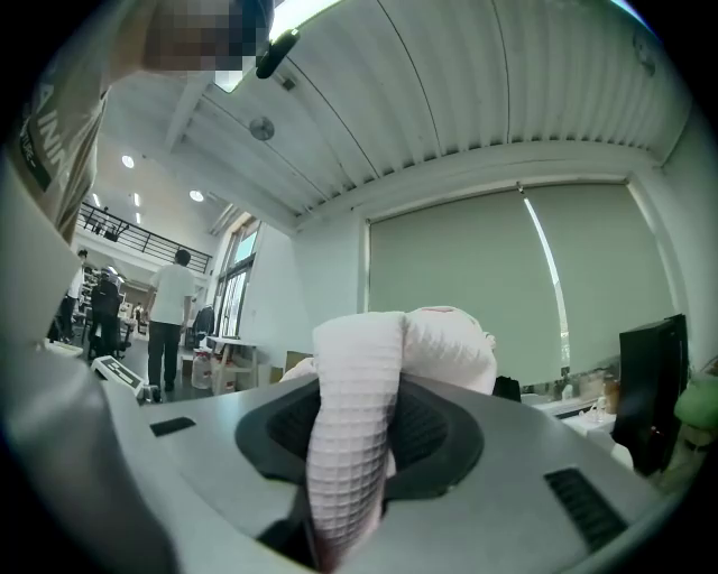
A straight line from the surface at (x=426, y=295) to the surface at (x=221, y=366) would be 8 feet long.
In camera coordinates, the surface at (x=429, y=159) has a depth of 5 feet.
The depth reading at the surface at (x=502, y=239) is 4 feet.
